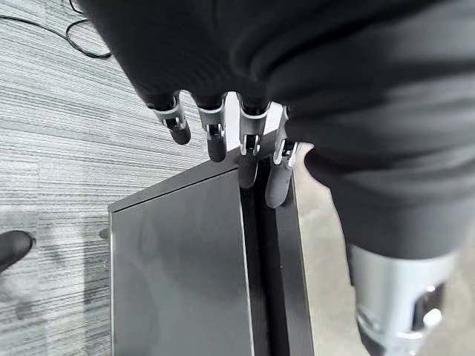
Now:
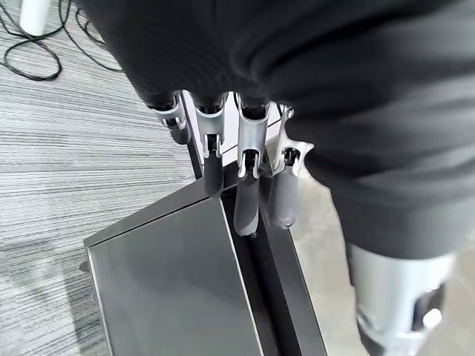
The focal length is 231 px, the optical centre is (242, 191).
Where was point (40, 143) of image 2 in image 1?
[85, 114]
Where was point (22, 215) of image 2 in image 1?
[58, 176]
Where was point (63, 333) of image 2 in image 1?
[73, 290]
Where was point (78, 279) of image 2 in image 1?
[96, 244]
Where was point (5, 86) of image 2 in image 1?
[63, 58]
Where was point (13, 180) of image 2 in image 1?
[56, 143]
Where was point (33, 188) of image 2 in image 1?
[71, 154]
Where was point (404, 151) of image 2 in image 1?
on the gripper
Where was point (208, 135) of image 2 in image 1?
moved
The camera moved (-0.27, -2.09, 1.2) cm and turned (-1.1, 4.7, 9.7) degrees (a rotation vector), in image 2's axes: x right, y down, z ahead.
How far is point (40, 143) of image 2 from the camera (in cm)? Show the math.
Match in image 1: (85, 114)
Lens distortion: small
With the camera's turn undone = (85, 114) rotated by (1.1, -4.7, -9.7) degrees = (42, 135)
Parallax in y = 135 - 143 = -8 px, too small to triangulate
Estimated depth ≈ 57.9 cm
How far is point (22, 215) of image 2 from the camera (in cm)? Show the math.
Match in image 1: (58, 176)
Lens distortion: small
With the camera's turn undone = (58, 176) rotated by (1.1, -4.7, -9.7) degrees = (25, 206)
Parallax in y = 206 - 215 = -9 px, too small to triangulate
Estimated depth ≈ 52.8 cm
